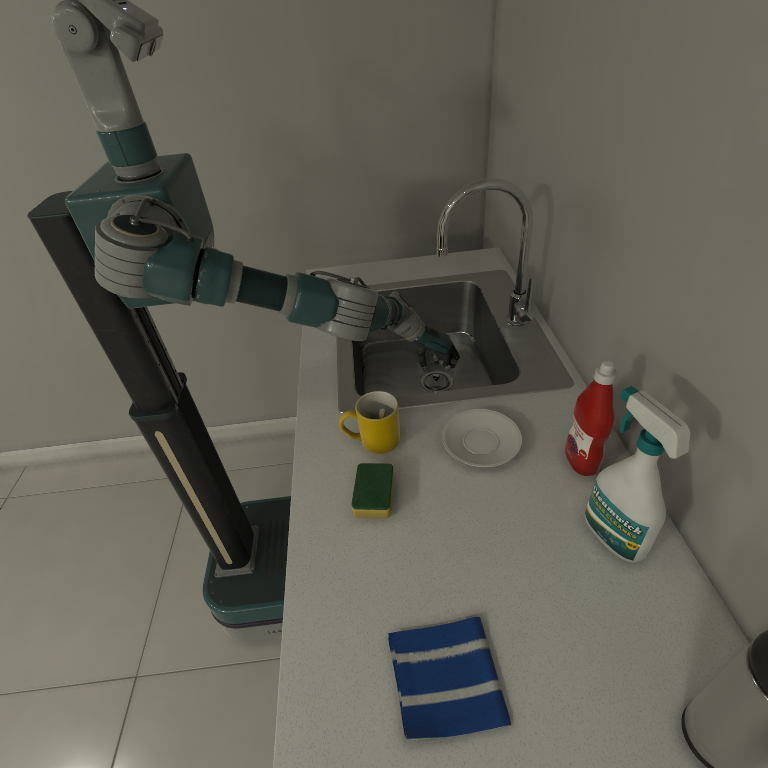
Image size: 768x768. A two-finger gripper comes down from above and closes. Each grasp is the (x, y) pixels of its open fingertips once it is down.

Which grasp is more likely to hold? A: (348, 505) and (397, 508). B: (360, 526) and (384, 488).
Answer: A

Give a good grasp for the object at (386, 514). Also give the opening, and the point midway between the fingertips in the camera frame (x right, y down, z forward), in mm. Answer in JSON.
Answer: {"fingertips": [[350, 492], [398, 494]], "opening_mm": 85, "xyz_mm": [-17, 193, 853]}

